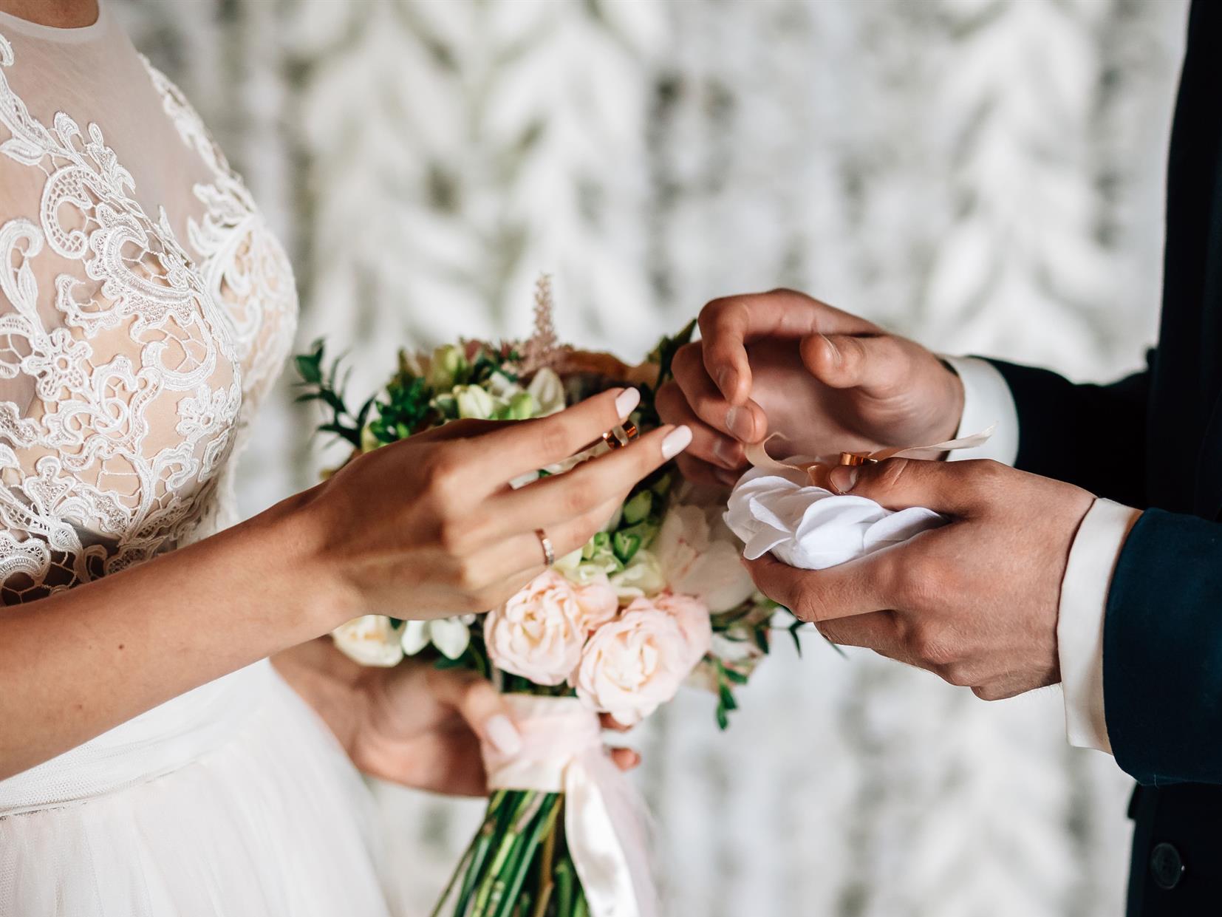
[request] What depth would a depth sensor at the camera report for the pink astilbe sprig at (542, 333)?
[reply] ~72.6 centimetres
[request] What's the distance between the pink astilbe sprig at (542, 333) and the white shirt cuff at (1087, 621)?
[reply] ~32.7 centimetres
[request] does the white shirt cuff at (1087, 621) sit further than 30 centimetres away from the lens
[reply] Yes
